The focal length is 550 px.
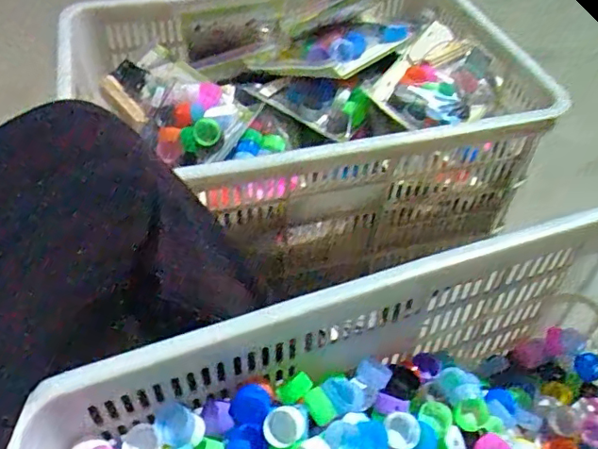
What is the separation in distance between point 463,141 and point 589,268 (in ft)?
0.645

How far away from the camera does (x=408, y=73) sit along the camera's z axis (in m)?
0.723

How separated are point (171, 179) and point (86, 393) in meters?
0.194

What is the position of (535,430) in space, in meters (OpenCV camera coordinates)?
(0.254, 0.221, 0.591)

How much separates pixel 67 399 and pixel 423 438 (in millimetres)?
317

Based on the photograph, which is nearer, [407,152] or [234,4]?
[407,152]

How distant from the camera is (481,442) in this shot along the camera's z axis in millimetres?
528

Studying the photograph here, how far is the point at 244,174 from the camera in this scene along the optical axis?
0.602 metres

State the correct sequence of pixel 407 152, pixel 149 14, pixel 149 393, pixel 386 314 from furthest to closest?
1. pixel 149 14
2. pixel 407 152
3. pixel 386 314
4. pixel 149 393

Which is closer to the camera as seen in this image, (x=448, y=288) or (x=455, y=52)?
(x=448, y=288)

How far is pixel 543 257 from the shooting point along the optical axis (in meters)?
0.555

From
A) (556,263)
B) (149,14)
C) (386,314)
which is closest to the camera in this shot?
(386,314)

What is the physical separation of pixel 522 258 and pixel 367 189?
0.693 ft

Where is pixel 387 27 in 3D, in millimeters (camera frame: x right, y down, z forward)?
(126, -282, 789)

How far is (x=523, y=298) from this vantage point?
1.994 feet

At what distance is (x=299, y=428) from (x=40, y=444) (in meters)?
0.209

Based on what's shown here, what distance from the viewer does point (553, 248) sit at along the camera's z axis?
0.540 m

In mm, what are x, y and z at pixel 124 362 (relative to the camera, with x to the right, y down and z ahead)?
(-135, 107, 425)

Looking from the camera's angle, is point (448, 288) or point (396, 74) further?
point (396, 74)

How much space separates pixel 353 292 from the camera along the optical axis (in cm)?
47.9

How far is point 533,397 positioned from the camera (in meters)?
0.628

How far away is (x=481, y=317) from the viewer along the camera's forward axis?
1.964 feet

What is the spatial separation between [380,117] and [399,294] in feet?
0.992
